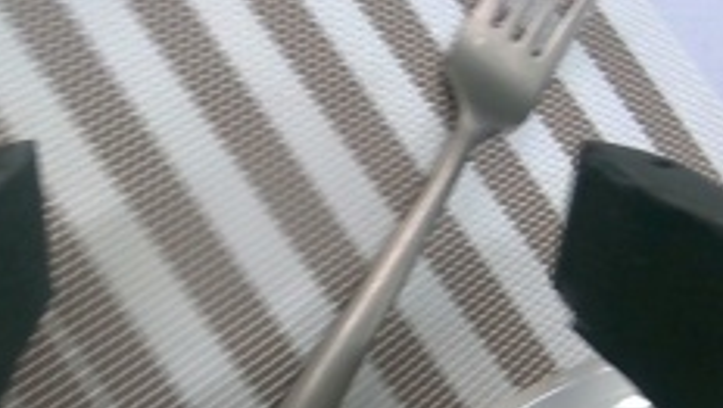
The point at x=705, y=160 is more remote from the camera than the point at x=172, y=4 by 1.6 inches.
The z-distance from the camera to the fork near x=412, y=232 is 5.5 inches.
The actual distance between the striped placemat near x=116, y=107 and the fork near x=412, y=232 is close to 2.5 inches.
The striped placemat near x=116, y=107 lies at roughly 5.0 inches from the camera.
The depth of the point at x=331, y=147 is 5.5 inches.
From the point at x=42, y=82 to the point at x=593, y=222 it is 3.9 inches.
